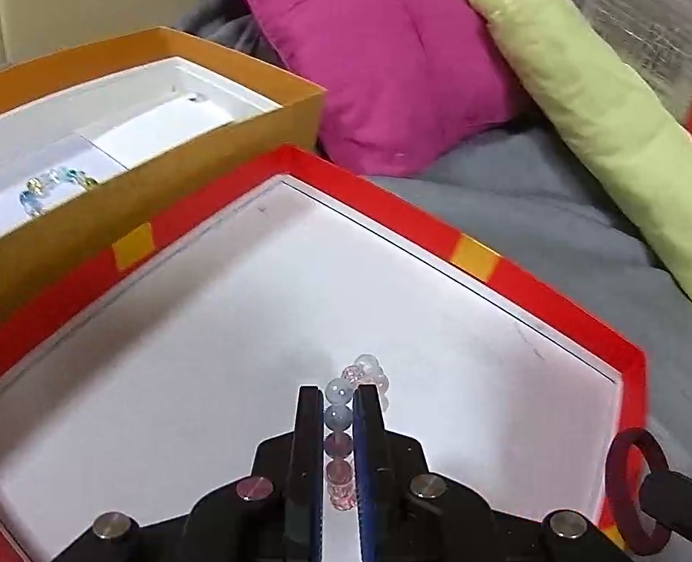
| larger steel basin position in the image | Not found |
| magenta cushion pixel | 369,24 |
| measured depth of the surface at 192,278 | 0.230 metres |
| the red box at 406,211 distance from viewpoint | 0.270 metres |
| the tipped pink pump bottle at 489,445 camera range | Not in view |
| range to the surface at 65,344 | 0.185 metres |
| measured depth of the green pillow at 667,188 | 0.353 metres |
